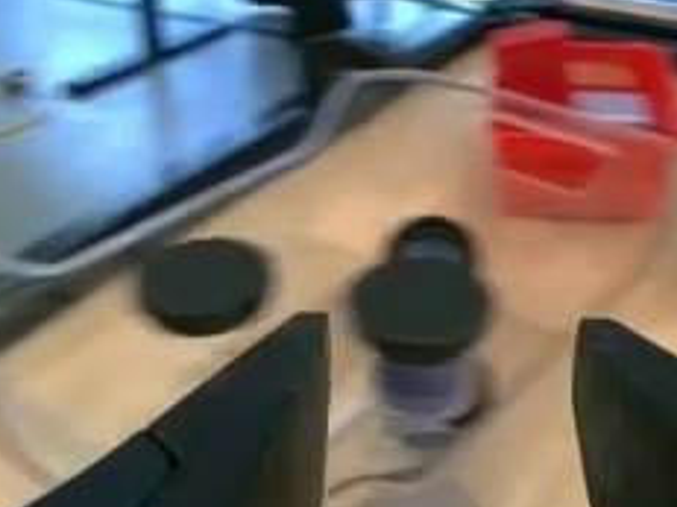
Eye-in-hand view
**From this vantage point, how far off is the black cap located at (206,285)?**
Approximately 302 mm.

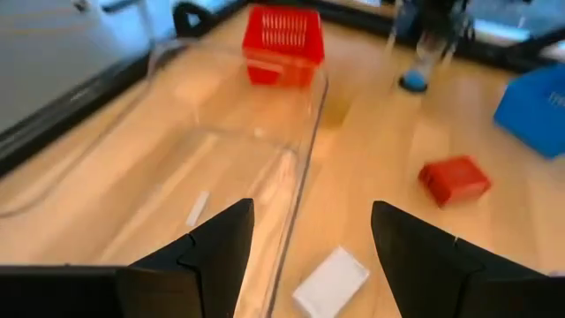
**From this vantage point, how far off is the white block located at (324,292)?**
Approximately 227 mm.

